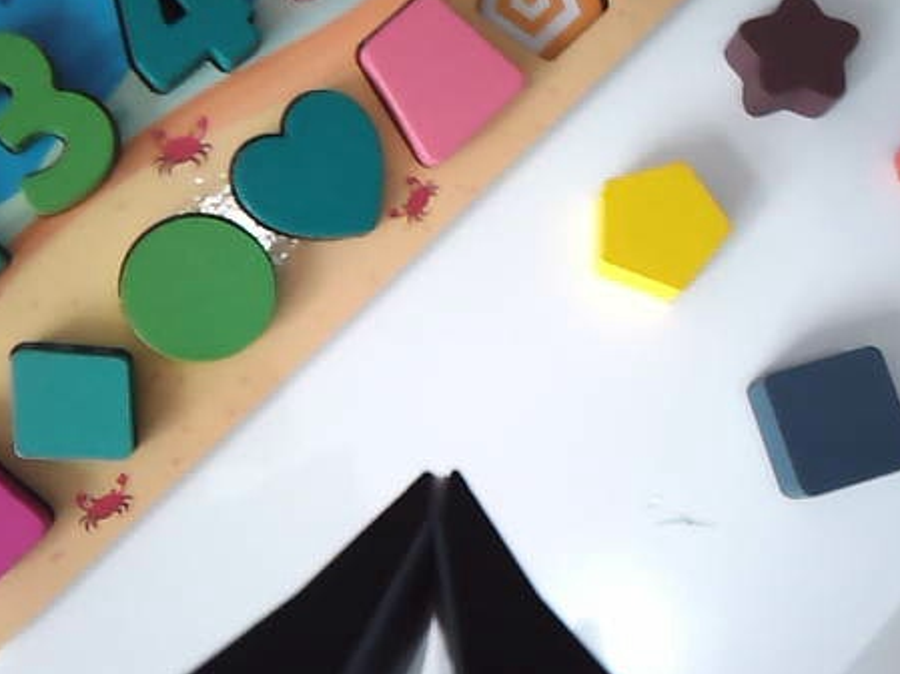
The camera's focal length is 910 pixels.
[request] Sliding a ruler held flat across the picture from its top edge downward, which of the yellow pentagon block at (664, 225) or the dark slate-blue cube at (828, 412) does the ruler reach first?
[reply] the yellow pentagon block
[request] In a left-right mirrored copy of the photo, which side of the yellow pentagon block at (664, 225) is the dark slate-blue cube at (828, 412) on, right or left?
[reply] left
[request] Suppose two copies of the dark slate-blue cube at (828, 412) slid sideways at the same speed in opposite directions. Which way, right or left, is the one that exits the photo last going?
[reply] left
